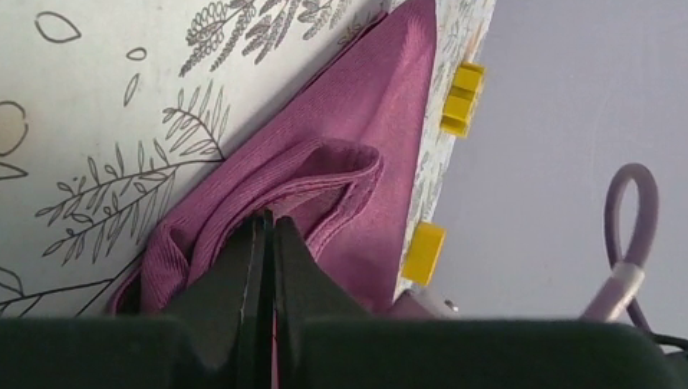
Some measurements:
How much distance separates the camera from the spot at pixel <141, 116>? No need to be exact.
96 mm
Please give distance of the spot at pixel <102, 167> from the spot at pixel <306, 116>. No need to be exact.
74 mm
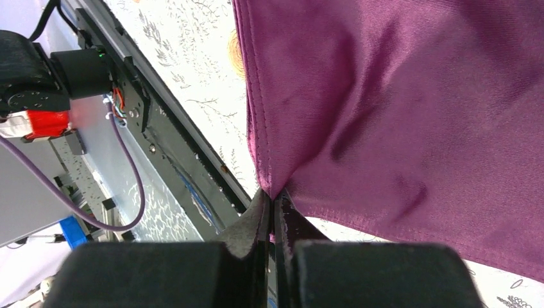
How much distance separates the camera from the spot at pixel <255, 244>? No need to be exact.
73 mm
Please give distance of the spot at pixel <35, 270> from the spot at pixel <299, 228>. No need to be exact.
2964 mm
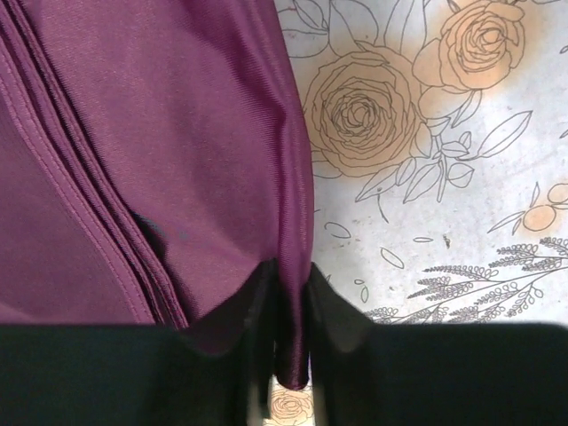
How much distance separates the camera from the spot at pixel <537, 292>? No need to be exact.
150 mm
Please give distance of the spot at pixel <378, 138> from the spot at pixel <524, 197>. No need to be exact.
58 mm
